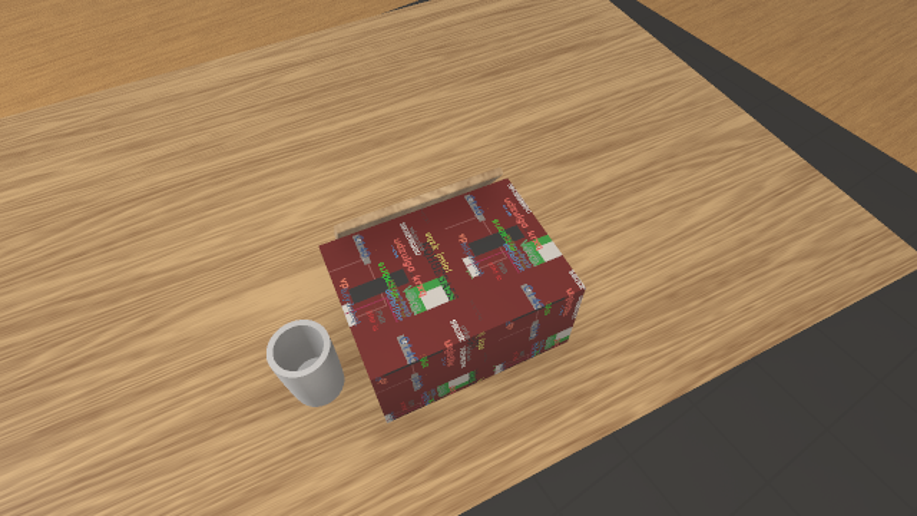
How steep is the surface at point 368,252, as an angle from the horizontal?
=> ~0 degrees
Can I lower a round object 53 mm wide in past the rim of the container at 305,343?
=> No
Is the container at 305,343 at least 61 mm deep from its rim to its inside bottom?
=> No
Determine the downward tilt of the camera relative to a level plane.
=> ~55 degrees
